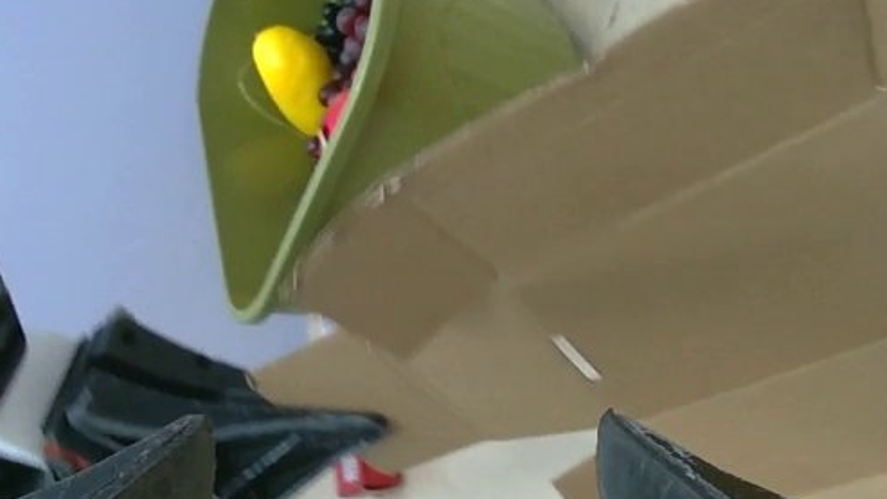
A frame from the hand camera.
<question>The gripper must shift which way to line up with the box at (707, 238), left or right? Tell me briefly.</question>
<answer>Should be right.</answer>
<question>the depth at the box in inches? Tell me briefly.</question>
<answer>About 7.6 in from the camera.</answer>
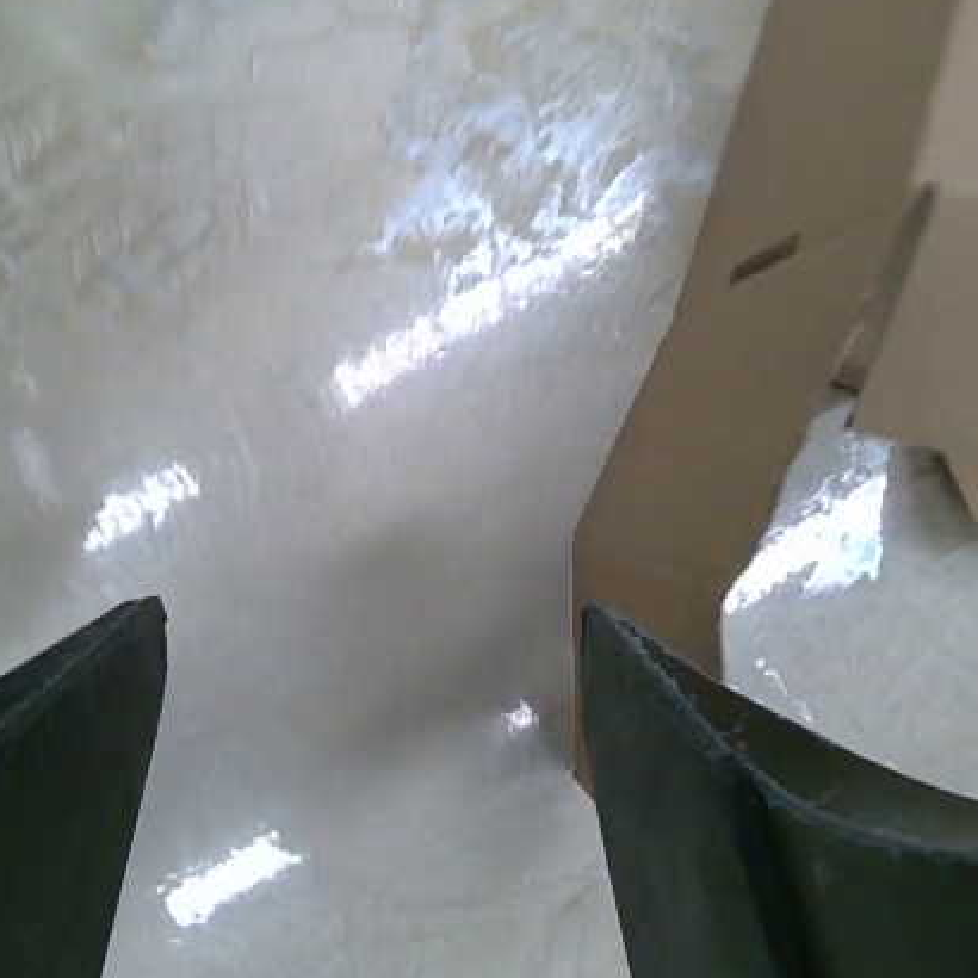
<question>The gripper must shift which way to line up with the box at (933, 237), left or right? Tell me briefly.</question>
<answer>Should be right.</answer>
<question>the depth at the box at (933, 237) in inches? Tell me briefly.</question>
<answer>About 5.3 in from the camera.</answer>
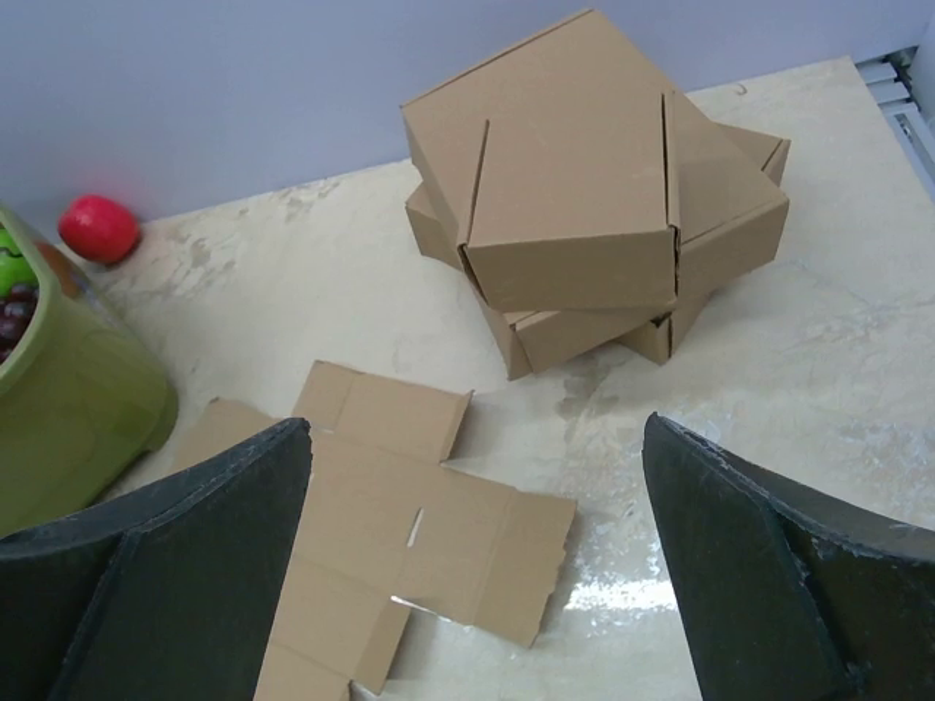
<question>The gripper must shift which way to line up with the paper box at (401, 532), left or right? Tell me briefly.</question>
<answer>Should be left.</answer>
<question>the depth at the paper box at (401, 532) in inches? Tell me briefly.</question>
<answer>About 17.0 in from the camera.</answer>
